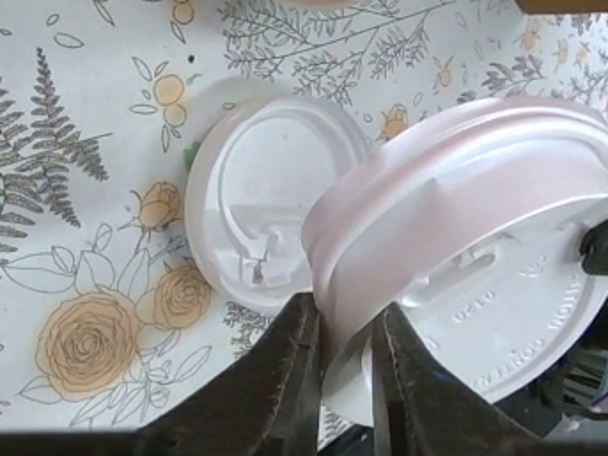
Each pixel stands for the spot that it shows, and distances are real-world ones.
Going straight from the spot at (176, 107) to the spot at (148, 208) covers 40mm.
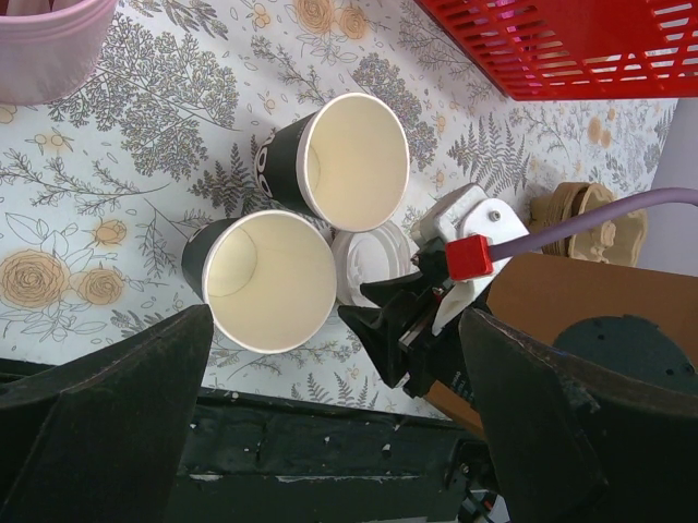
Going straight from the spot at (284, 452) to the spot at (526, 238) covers 330mm.
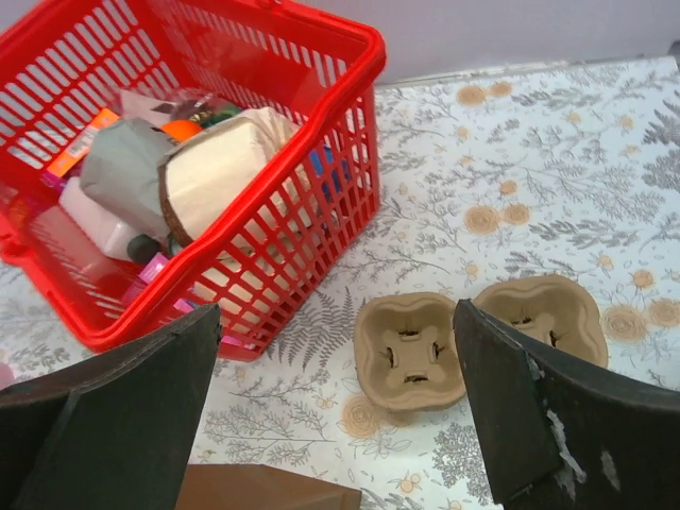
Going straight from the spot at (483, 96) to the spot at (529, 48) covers 90mm.
